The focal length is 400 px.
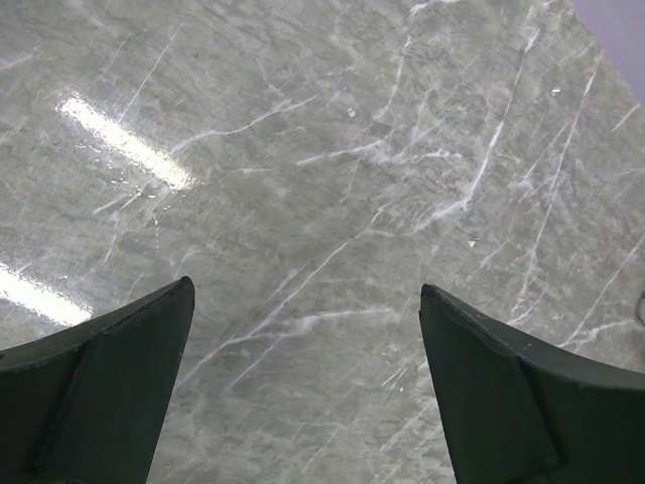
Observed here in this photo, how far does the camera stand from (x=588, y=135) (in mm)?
451

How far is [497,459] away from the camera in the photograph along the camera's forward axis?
0.084m

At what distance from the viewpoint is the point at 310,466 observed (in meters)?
0.340

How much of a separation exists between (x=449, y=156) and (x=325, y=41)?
0.155 m

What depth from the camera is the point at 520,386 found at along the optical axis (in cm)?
7.4

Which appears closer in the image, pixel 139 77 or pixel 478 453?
pixel 478 453

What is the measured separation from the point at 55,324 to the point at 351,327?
22.1 cm

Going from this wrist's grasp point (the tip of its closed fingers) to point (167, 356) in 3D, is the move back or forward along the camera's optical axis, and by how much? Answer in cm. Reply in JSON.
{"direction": "back", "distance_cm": 2.4}

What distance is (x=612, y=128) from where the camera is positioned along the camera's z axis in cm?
46.8

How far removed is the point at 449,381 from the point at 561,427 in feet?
0.179

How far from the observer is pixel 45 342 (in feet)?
0.289

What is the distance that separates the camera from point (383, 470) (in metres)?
0.371

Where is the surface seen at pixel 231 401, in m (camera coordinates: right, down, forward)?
(-0.071, 0.123, 0.309)

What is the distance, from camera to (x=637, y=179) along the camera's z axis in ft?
1.620

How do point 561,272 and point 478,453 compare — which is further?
point 561,272

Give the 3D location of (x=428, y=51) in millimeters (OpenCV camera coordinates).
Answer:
(98, -176, 358)

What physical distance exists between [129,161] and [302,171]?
0.127m

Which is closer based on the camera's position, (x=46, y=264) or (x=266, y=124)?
(x=46, y=264)

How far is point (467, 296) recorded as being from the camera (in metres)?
0.396

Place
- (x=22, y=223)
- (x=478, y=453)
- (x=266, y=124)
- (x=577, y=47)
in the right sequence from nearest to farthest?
(x=478, y=453)
(x=22, y=223)
(x=266, y=124)
(x=577, y=47)

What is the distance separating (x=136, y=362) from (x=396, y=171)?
0.291m

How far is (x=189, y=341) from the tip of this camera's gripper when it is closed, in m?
0.179

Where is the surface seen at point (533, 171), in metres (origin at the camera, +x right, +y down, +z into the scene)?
(0.229, -0.078, 0.421)

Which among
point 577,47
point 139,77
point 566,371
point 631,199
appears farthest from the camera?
point 631,199

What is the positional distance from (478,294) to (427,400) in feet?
0.385

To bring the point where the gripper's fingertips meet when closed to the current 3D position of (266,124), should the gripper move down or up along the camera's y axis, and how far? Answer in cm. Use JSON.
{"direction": "up", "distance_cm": 11.0}

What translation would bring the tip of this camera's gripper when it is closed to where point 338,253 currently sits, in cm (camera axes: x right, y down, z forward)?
(2.0, -1.0, 18.7)
